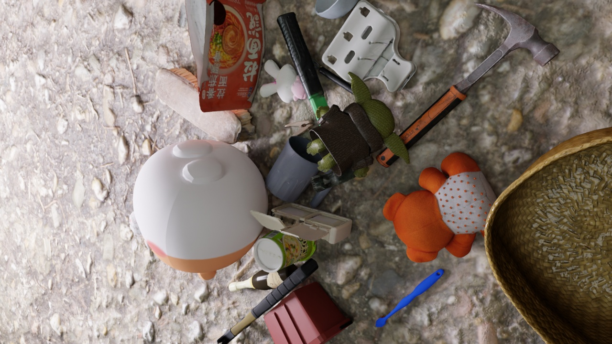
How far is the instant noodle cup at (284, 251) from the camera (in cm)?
88.7
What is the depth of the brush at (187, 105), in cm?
96.1
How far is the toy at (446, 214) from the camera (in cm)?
72.7
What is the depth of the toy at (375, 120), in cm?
73.4
